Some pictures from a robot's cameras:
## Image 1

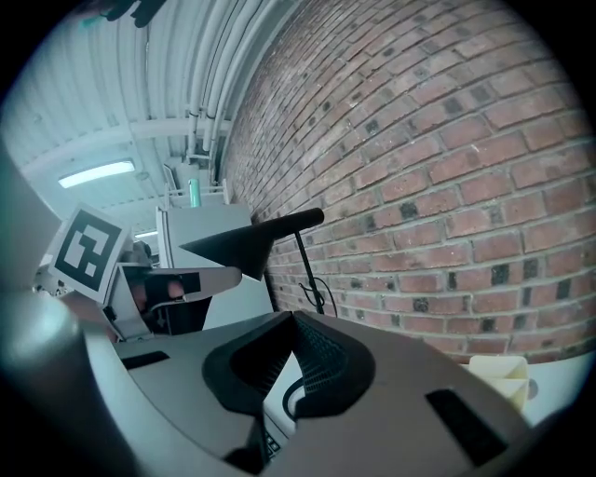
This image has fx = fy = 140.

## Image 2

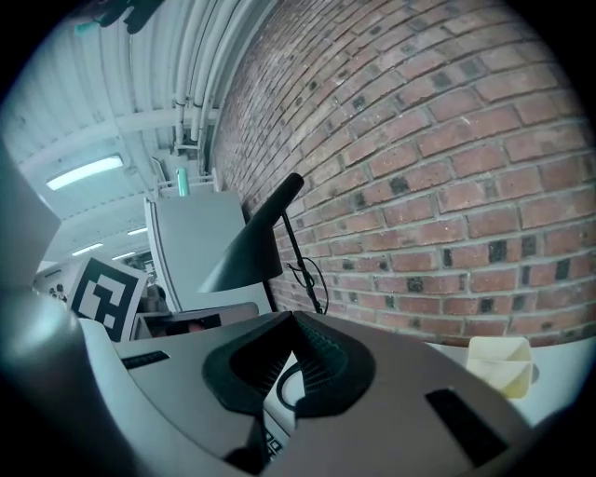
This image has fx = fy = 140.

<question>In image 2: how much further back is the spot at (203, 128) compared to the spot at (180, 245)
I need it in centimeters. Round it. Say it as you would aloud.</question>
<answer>Forty-nine centimetres</answer>
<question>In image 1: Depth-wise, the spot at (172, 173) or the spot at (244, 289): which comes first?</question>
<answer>The spot at (244, 289)</answer>
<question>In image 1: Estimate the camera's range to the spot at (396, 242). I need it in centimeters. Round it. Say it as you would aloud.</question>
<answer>Thirty centimetres</answer>
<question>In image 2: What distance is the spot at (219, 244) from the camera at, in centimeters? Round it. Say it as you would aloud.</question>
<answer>Seventy-two centimetres</answer>
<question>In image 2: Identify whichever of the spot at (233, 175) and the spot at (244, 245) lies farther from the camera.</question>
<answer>The spot at (233, 175)</answer>
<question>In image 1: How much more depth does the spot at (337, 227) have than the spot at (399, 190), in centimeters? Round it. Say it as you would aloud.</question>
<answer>Sixteen centimetres</answer>
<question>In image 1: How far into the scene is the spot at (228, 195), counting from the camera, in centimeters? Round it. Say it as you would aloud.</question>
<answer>One hundred forty centimetres</answer>
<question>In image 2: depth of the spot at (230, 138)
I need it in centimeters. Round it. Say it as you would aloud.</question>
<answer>Ninety-two centimetres</answer>
